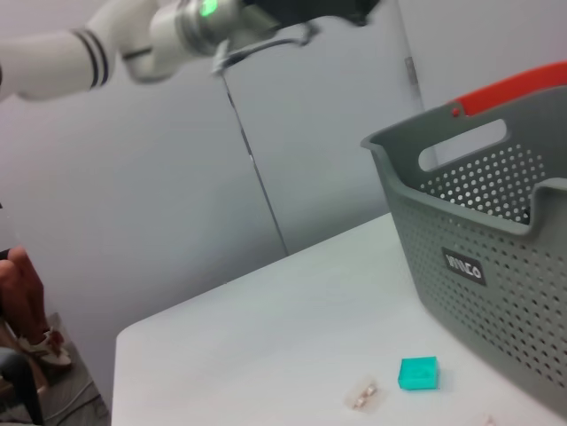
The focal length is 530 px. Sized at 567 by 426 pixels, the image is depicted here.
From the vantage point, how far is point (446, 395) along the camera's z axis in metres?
0.466

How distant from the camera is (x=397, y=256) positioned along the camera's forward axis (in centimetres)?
75.1

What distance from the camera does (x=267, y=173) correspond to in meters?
0.923

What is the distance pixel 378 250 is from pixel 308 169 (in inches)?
8.54

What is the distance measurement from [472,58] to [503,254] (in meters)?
0.469

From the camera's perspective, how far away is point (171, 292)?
0.958m

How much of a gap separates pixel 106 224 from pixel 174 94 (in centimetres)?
24.4

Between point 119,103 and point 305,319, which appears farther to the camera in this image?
point 119,103

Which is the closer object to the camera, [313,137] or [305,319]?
[305,319]

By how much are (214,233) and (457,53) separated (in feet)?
1.590

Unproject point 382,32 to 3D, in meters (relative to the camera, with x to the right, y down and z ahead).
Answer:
(0.152, -0.298, 0.880)

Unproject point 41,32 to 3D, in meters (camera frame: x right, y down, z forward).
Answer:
(-0.365, -0.269, 0.798)

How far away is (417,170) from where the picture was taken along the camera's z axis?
60.4cm

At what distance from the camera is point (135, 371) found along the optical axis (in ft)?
2.309

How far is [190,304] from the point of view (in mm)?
843

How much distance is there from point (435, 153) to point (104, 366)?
70.6 cm

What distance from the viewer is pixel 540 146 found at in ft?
2.053

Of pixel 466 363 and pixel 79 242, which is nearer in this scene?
pixel 466 363

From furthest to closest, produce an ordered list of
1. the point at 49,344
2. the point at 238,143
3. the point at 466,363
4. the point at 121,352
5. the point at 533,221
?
the point at 49,344 > the point at 238,143 > the point at 121,352 > the point at 466,363 > the point at 533,221

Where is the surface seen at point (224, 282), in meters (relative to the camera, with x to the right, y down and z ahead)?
(-0.116, 0.121, 0.964)

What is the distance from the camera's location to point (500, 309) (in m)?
0.412

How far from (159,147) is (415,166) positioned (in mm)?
453

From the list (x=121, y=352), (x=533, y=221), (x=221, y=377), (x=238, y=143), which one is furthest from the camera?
(x=238, y=143)
